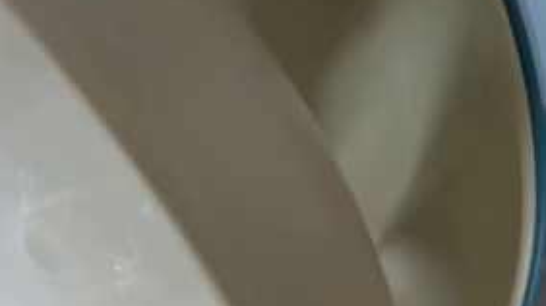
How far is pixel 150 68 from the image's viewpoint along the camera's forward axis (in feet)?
0.22

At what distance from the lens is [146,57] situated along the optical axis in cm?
6.7

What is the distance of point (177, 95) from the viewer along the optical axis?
0.219 feet

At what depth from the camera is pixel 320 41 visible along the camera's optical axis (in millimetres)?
176

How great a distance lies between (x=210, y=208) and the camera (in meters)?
0.06

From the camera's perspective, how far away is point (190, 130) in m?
0.07

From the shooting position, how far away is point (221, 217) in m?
0.06

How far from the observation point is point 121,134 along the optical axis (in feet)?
0.20

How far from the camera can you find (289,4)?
179 millimetres

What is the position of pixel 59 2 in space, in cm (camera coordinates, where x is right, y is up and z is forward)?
(-1.9, 1.4, 6.3)
